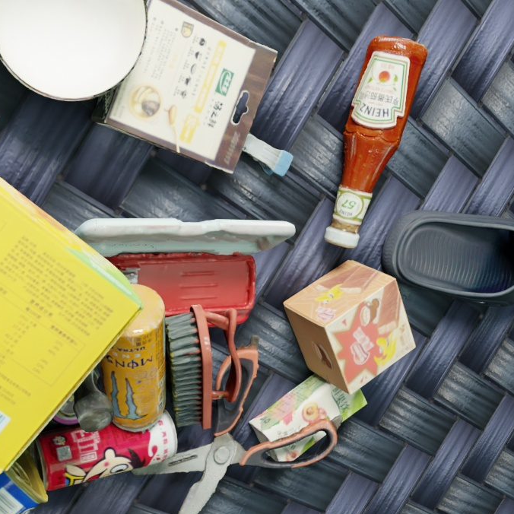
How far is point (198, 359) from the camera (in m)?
0.614
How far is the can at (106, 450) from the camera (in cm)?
66.5
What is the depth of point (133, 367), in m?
0.584
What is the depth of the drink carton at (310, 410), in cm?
76.8
